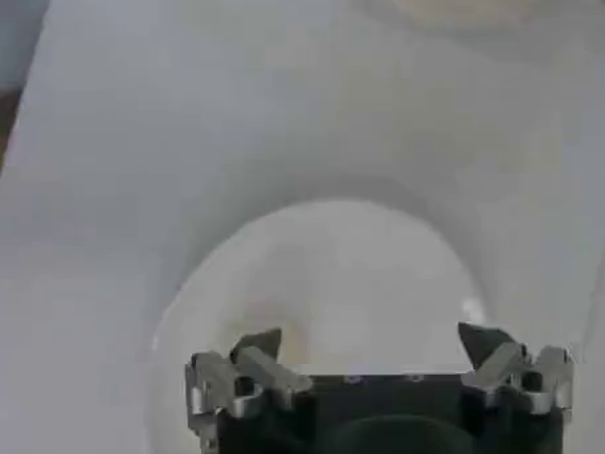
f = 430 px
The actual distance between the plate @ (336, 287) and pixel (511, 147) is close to 23.7 centimetres.
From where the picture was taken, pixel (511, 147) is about 42.9 centimetres away.
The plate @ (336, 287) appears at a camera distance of 38.1 centimetres.
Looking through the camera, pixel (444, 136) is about 40.8 centimetres away.
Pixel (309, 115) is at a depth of 37.3 centimetres.
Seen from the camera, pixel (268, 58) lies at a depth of 36.2 centimetres.
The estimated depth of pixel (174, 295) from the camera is 35.1 centimetres.
